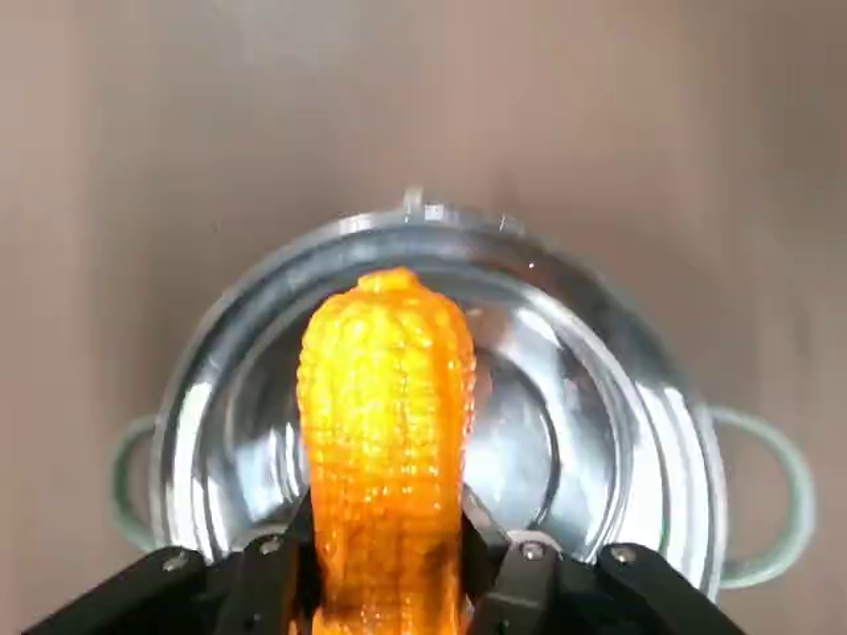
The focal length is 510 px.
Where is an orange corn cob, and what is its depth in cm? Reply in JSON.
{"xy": [387, 357], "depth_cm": 9.9}
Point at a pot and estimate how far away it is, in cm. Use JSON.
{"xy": [596, 453], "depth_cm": 22.2}
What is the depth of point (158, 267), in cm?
39.9
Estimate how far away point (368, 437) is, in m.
0.101
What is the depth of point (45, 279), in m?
0.416
